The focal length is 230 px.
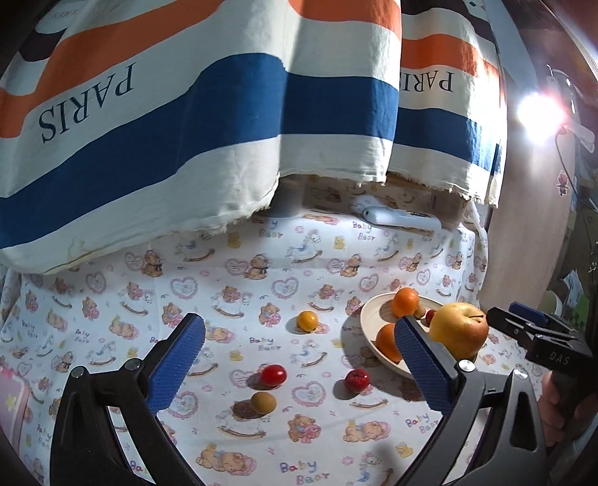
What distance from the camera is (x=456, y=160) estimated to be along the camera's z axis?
247 mm

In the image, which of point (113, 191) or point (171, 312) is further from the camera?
point (171, 312)

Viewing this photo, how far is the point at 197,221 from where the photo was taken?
137 mm

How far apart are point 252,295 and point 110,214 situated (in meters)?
0.197

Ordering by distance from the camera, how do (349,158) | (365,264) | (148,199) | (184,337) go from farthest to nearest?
1. (365,264)
2. (349,158)
3. (148,199)
4. (184,337)

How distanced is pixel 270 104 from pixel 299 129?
78 mm

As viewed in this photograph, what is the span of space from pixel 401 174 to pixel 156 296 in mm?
402

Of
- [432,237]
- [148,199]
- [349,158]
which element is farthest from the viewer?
[432,237]

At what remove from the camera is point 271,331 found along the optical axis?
0.952 feet

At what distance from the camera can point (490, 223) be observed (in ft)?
1.272

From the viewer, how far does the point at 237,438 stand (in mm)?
145

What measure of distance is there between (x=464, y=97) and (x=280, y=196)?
30.3 centimetres

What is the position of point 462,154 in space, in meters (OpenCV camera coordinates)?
(0.232, -0.133, 0.241)

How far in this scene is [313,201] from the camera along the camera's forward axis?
361 mm

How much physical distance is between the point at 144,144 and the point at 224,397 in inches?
9.55

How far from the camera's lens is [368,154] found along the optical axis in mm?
203

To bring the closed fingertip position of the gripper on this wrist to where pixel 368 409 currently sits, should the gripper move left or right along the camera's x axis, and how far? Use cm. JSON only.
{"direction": "right", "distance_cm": 7.3}

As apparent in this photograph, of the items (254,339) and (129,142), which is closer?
(129,142)

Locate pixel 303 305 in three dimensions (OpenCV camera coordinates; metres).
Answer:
(0.008, 0.080, 0.316)

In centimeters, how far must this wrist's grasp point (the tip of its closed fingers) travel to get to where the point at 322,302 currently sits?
20.2

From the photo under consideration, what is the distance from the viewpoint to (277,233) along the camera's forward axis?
0.871ft

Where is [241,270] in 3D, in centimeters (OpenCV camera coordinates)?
(-6.8, 2.5, 27.3)

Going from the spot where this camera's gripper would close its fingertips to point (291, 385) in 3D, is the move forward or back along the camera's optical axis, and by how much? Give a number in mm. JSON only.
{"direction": "forward", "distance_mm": 83}

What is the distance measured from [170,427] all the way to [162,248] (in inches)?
7.55

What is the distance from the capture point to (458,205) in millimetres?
367

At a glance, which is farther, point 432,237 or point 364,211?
point 432,237

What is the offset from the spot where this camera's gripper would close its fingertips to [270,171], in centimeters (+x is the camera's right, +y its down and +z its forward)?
(-2.0, -9.1, 2.8)
